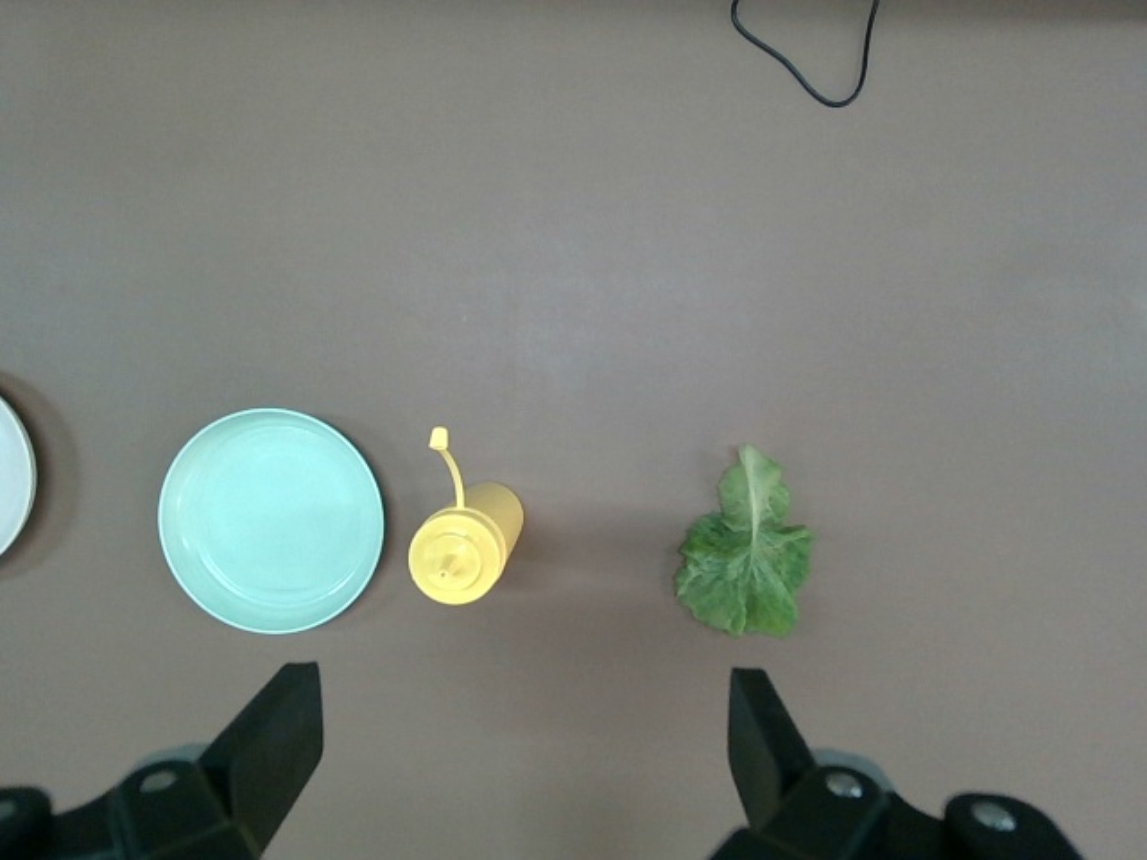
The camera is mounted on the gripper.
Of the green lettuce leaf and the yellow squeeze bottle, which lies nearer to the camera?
yellow squeeze bottle
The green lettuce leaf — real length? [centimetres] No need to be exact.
16
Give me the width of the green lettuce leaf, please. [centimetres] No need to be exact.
11
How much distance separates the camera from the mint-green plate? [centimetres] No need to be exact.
62
